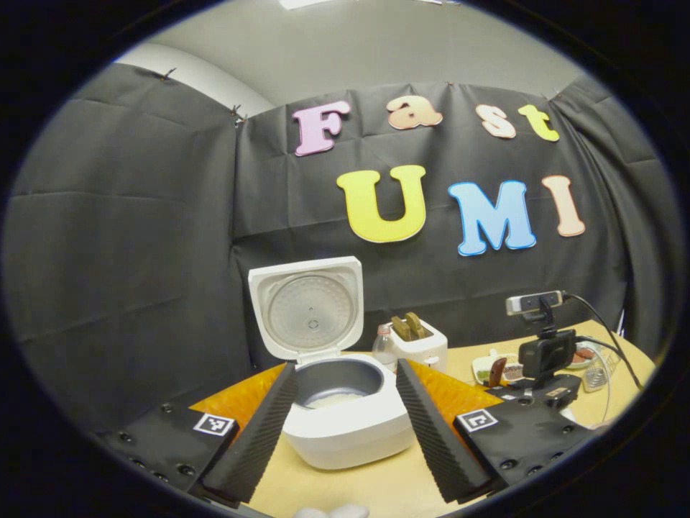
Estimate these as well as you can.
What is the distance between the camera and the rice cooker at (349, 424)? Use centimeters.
It's roughly 26.6 centimeters from the lens.
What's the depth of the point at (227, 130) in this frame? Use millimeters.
967 millimeters from the camera.
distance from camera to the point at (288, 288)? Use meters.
It's 0.493 meters away.
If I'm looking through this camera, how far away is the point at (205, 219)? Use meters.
Roughly 0.849 meters from the viewpoint.
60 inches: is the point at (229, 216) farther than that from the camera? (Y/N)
N
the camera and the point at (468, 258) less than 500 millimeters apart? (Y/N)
N
